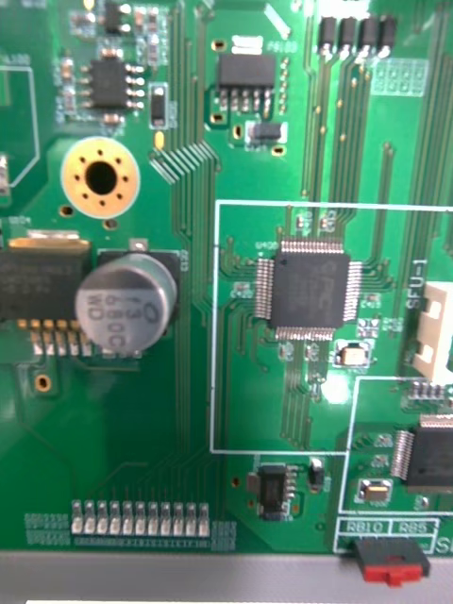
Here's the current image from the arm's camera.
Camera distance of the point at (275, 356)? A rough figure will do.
0.05 meters, roughly.

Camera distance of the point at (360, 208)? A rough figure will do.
0.05 meters, roughly.

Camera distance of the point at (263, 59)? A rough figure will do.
0.04 meters, roughly.

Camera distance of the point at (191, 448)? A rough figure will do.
0.05 meters, roughly.

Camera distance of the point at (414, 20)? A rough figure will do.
0.04 meters, roughly.

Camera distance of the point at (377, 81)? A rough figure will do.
0.04 meters, roughly.

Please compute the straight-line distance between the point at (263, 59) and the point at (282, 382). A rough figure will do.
Close to 0.04 meters.

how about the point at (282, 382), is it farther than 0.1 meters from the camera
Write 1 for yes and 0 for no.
0

